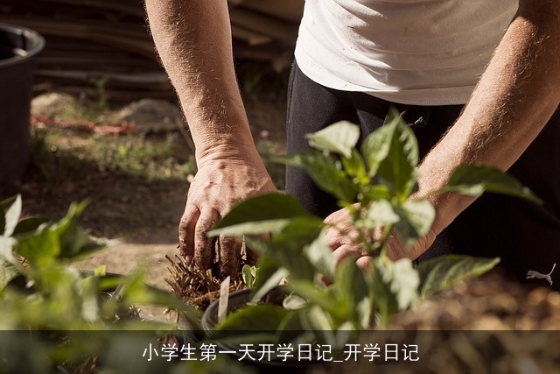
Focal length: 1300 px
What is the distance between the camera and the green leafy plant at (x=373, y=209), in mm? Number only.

1516

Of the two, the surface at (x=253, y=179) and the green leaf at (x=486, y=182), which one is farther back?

surface at (x=253, y=179)

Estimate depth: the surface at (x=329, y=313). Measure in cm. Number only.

150.4

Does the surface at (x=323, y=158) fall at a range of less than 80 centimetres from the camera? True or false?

false

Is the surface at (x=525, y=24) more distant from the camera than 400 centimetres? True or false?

false

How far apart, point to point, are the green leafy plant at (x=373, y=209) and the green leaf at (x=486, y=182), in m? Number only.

0.135

